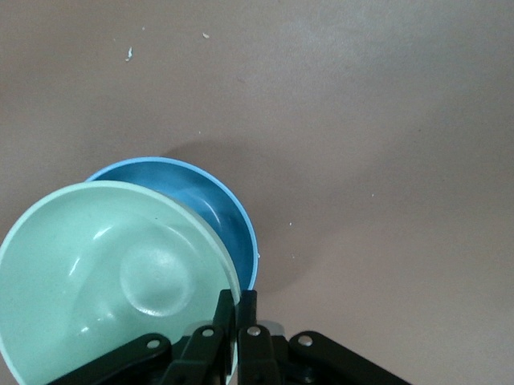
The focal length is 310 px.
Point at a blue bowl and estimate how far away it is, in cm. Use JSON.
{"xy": [214, 213], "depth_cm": 23.4}
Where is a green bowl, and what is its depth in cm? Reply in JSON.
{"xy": [105, 277], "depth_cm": 19.4}
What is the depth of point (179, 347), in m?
0.12
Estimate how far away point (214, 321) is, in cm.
12.8
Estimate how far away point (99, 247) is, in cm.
18.8
